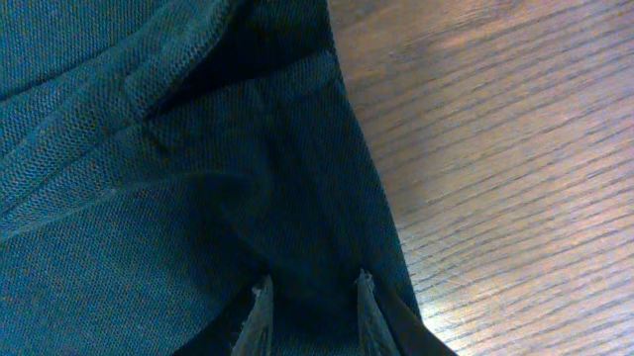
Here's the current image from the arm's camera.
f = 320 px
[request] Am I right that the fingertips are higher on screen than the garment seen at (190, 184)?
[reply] no
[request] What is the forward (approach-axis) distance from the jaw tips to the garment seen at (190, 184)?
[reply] 0.4 in
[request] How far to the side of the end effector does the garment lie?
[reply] 1.4 in left
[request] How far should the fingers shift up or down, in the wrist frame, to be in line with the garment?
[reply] 1.2 in up
